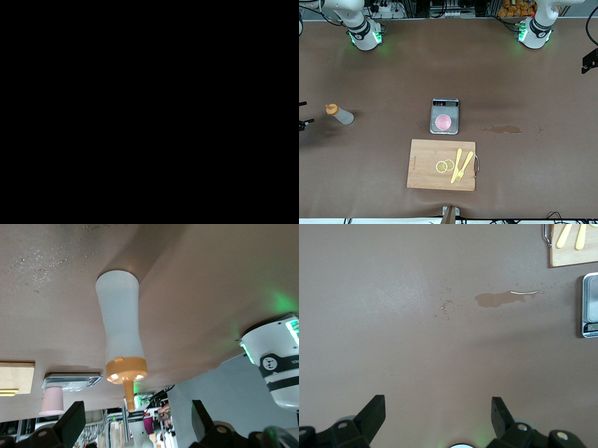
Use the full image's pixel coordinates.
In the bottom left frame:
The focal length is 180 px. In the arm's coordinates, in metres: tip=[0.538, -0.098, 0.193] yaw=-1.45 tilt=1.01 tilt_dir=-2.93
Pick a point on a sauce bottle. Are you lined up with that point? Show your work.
Sauce bottle: pixel (119, 336)
Spot straight below the gripper: (121, 252)
Gap right in the image ≈ -0.015 m
Gap up in the image ≈ -0.036 m
Image right, in the arm's axes = (cos(yaw), sin(yaw)) = (cos(-1.45), sin(-1.45)) = (0.121, -0.993)
Image up, in the arm's axes = (-sin(yaw), cos(yaw)) = (0.993, 0.121)
Move = gap right · image right + gap up · image up = -0.015 · (0.121, -0.993) + (-0.036) · (0.993, 0.121) = (-0.038, 0.011) m
Target = tip + move = (0.538, -0.098) + (-0.038, 0.011) = (0.500, -0.087) m
Distance to move = √((-0.038)² + 0.011²) = 0.040 m
Lined up (within 0.02 m)? 0.040 ≥ 0.02, so no
